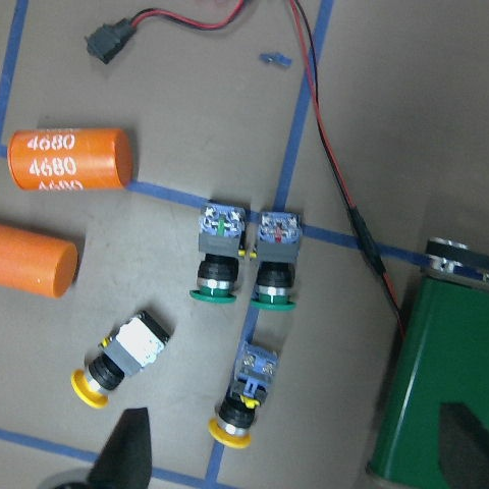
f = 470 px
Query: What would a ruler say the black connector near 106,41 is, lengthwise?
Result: The real-world length of the black connector near 106,41 comes to approximately 4.1 centimeters.
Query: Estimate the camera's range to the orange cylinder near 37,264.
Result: The orange cylinder near 37,264 sits 35.9 centimeters from the camera.
